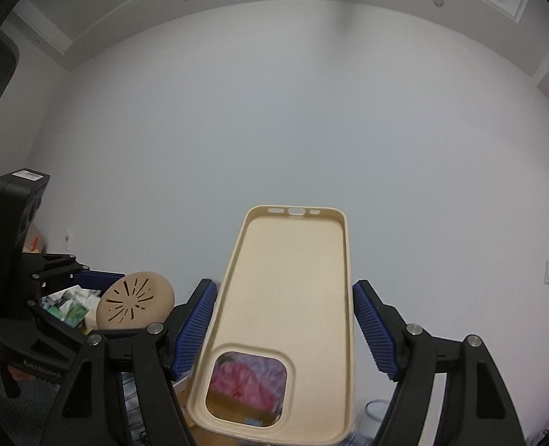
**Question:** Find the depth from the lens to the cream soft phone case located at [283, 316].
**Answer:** 11.1 cm

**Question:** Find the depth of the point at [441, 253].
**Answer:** 50.5 cm

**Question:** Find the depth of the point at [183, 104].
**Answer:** 76.3 cm

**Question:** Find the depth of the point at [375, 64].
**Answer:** 62.0 cm

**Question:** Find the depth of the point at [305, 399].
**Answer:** 8.0 cm

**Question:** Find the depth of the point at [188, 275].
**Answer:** 62.2 cm

